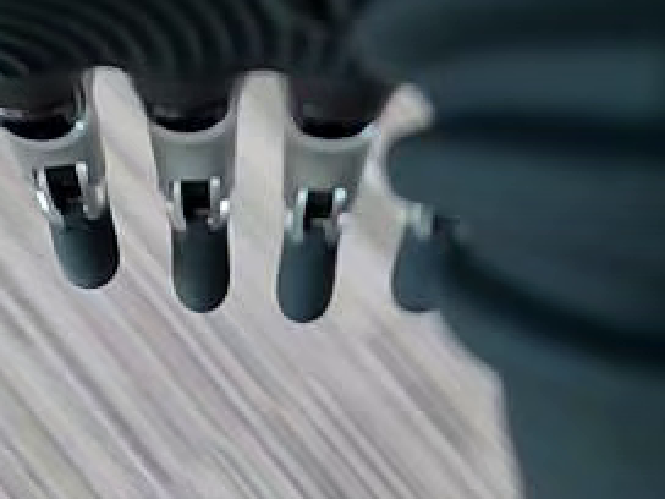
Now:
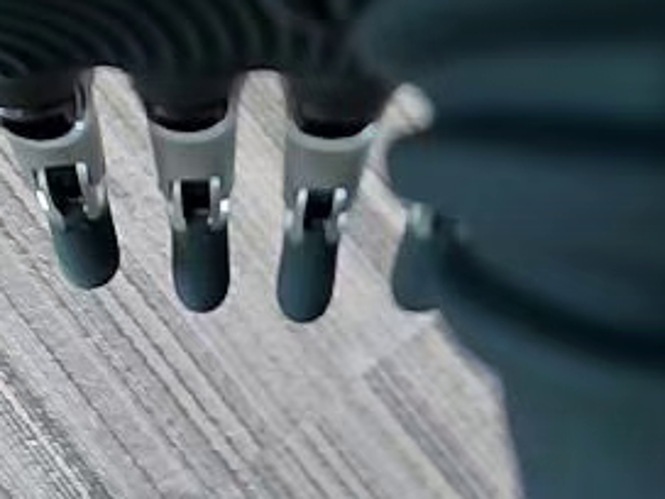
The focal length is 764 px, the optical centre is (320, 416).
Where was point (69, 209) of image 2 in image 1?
on the gripper
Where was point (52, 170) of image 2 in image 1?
on the gripper
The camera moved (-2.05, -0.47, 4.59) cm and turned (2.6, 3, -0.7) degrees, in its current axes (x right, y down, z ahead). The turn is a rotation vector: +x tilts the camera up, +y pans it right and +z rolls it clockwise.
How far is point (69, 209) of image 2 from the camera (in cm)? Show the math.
Match in image 1: it moves with the camera, so can't triangulate
Estimated depth ≈ 17.7 cm
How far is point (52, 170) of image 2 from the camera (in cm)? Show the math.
Match in image 1: it moves with the camera, so can't triangulate
Estimated depth ≈ 15.9 cm
